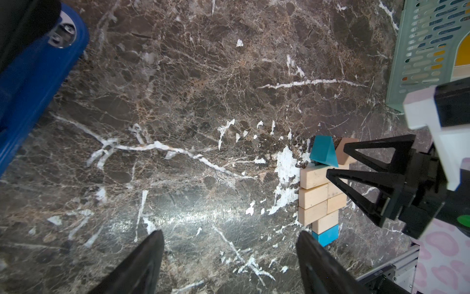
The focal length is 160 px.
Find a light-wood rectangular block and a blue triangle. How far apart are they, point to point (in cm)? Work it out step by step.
Light-wood rectangular block: pixel (325, 223), depth ≈ 30.8 cm
Blue triangle: pixel (322, 154), depth ≈ 27.5 cm
Difference in the image plane ≈ 12.4 cm
Depth difference = 30.8 − 27.5 = 3.3 cm
Total distance = √(difference in the image plane² + depth difference²) = √(12.4² + 3.3²) = 12.8 cm
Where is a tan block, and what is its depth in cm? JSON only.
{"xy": [315, 212], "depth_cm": 29.2}
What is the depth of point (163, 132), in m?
0.182
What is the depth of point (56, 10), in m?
0.106
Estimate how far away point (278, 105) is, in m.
0.248
